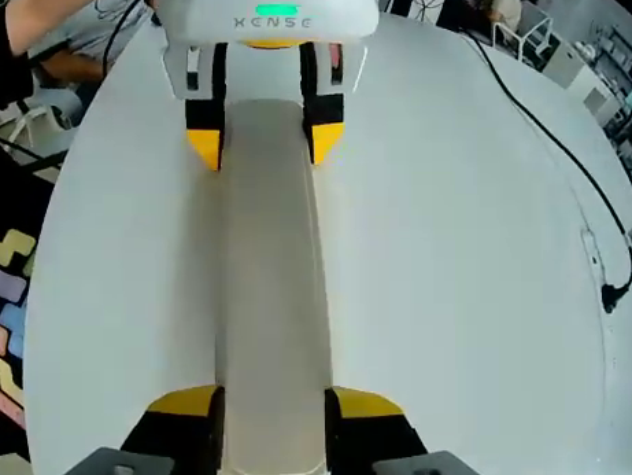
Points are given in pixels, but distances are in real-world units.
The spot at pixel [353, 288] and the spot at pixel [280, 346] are 7.2 centimeters apart.
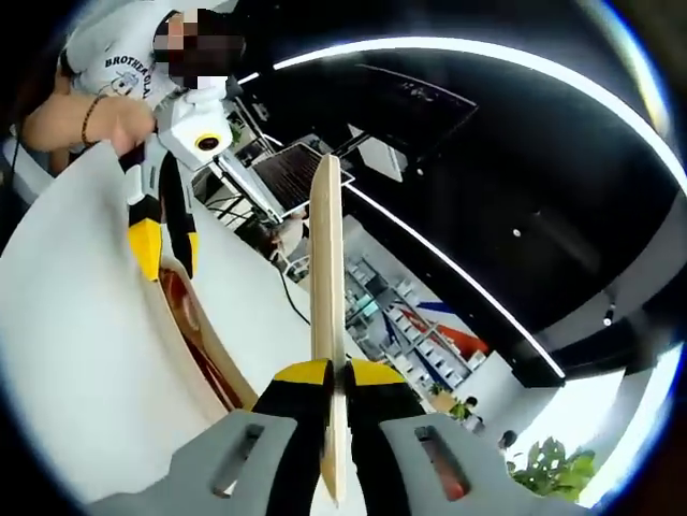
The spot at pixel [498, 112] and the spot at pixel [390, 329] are 484.3 centimeters apart.
